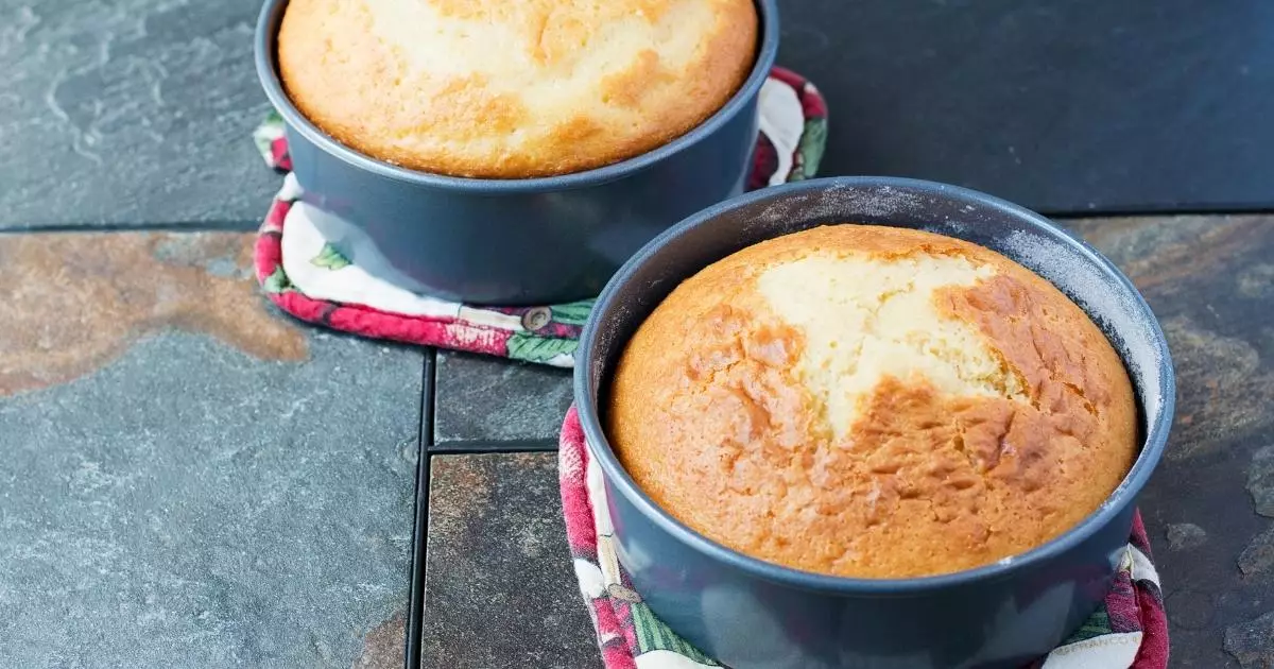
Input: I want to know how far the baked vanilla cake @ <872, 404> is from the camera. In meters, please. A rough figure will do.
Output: 0.72 meters
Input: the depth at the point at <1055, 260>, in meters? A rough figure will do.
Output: 0.80 meters
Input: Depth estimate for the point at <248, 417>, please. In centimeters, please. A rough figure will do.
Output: 86 centimeters
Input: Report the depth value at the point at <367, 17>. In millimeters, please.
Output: 866 millimeters
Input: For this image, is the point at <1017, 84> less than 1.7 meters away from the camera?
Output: Yes
